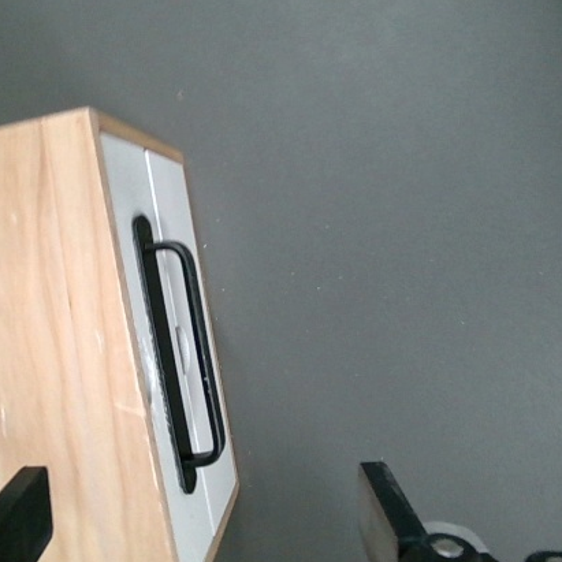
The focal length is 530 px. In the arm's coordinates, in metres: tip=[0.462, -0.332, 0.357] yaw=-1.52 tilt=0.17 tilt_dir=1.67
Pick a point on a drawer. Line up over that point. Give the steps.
Drawer: pixel (193, 512)
Going straight down, the gripper lands at: (293, 324)
Offset right in the picture ≈ -0.066 m
Offset up in the picture ≈ -0.123 m
Picture right, in the arm's axes = (cos(yaw), sin(yaw)) = (cos(-1.52), sin(-1.52)) = (0.051, -0.999)
Picture up, in the arm's axes = (-sin(yaw), cos(yaw)) = (0.999, 0.051)
Move = offset right × picture right + offset up × picture up = -0.066 × (0.051, -0.999) + (-0.123) × (0.999, 0.051) = (-0.126, 0.060) m
Target = tip + move = (0.462, -0.332) + (-0.126, 0.060) = (0.336, -0.272) m
Length of the move = √((-0.126)² + 0.060²) = 0.140 m
Lined up already (within 0.02 m)? 0.140 ≥ 0.02, so no
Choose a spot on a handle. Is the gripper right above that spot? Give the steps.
Handle: pixel (201, 339)
Going straight down, the gripper lands at: (293, 324)
Offset right in the picture ≈ -0.051 m
Offset up in the picture ≈ 0.013 m (measured parallel to the ground, though from here the point appears below the landing spot)
Picture right, in the arm's axes = (cos(yaw), sin(yaw)) = (cos(-1.52), sin(-1.52)) = (0.051, -0.999)
Picture up, in the arm's axes = (-sin(yaw), cos(yaw)) = (0.999, 0.051)
Move = offset right × picture right + offset up × picture up = -0.051 × (0.051, -0.999) + 0.013 × (0.999, 0.051) = (0.010, 0.052) m
Target = tip + move = (0.462, -0.332) + (0.010, 0.052) = (0.472, -0.280) m
Length of the move = √(0.010² + 0.052²) = 0.053 m
Lined up (within 0.02 m)? 0.053 ≥ 0.02, so no
